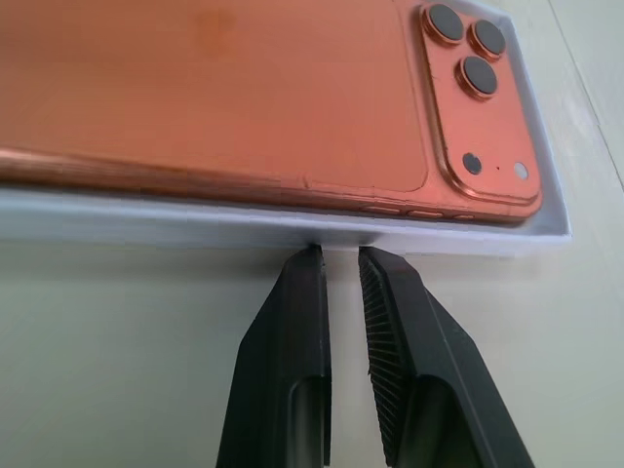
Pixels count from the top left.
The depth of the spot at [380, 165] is 4 inches.
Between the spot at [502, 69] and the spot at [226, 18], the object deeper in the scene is the spot at [502, 69].
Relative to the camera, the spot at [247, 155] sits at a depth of 3 inches.
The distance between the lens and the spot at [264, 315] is 3 inches.
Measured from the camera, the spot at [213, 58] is 3 inches away.
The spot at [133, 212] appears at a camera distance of 3 inches.
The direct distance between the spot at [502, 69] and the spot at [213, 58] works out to 4 inches.
